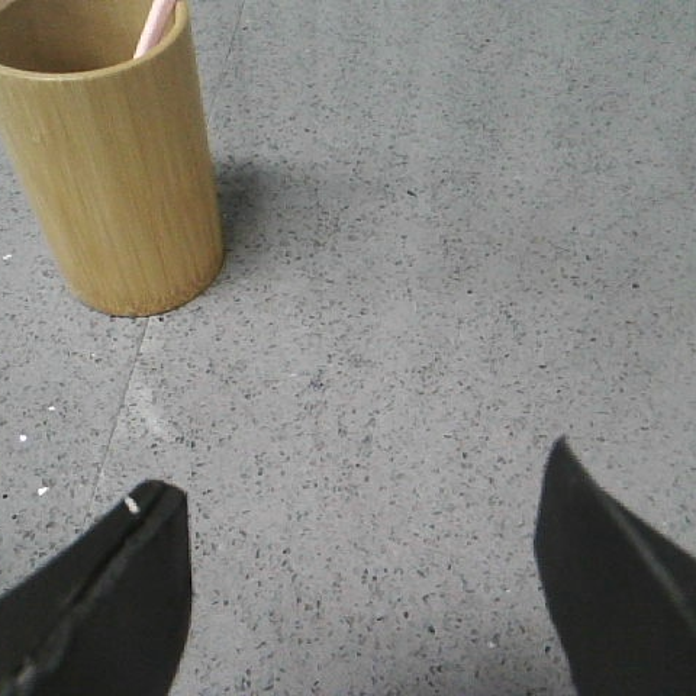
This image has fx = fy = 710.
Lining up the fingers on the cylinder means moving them 0.095 meters to the left and 0.040 meters up.
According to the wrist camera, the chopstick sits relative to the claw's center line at 0.084 meters up.
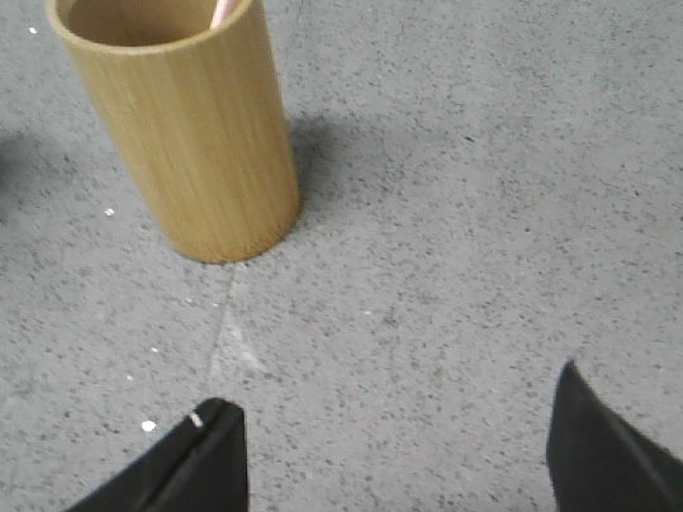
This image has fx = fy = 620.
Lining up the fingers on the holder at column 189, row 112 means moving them 0.080 meters to the left and 0.042 meters up.
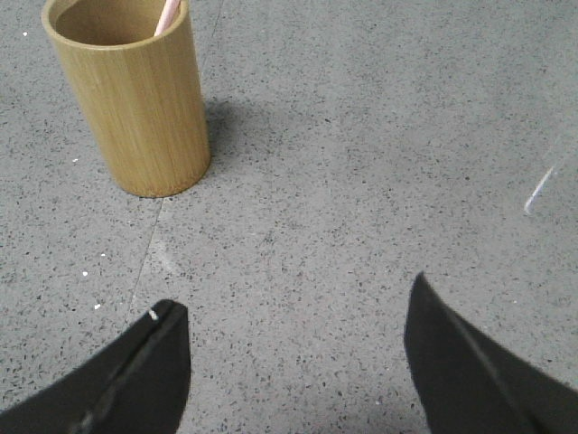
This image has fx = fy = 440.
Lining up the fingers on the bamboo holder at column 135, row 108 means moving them 0.095 meters to the left and 0.031 meters up.
